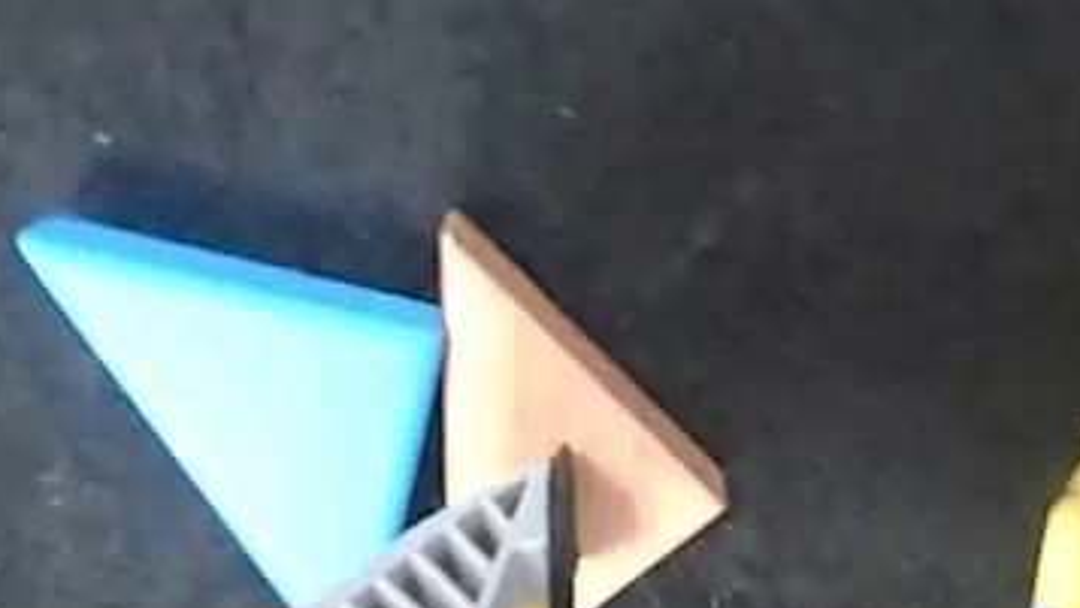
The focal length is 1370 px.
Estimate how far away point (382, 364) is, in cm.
11.3
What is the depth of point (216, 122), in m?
0.112
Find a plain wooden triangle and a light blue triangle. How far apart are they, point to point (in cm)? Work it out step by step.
Plain wooden triangle: at (603, 437), depth ≈ 11.9 cm
Light blue triangle: at (261, 379), depth ≈ 11.3 cm
Gap in the image plane ≈ 2.9 cm
Depth gap = 11.9 - 11.3 = 0.6 cm
Total distance = sqrt(gap in the image plane^2 + depth gap^2) = sqrt(2.9^2 + 0.6^2) = 3.0 cm
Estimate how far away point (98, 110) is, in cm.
11.2
